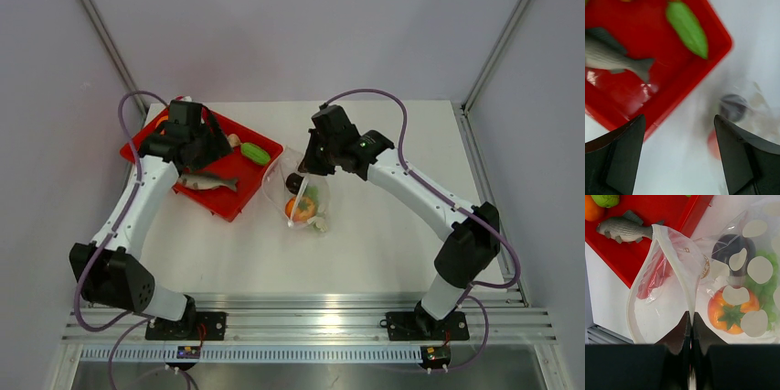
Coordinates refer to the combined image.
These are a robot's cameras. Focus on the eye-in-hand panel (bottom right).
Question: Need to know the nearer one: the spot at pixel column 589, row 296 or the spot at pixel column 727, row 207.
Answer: Going with the spot at pixel column 727, row 207.

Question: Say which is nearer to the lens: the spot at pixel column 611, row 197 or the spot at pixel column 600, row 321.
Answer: The spot at pixel column 611, row 197 is the nearer one.

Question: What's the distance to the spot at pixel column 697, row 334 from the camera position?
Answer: Close to 0.092 m.

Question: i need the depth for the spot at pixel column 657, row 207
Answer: 0.390 m.

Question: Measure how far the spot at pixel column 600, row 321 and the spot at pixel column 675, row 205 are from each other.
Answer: Just about 0.503 m.

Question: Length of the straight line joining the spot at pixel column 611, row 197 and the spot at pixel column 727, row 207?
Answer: 0.283 m or so.

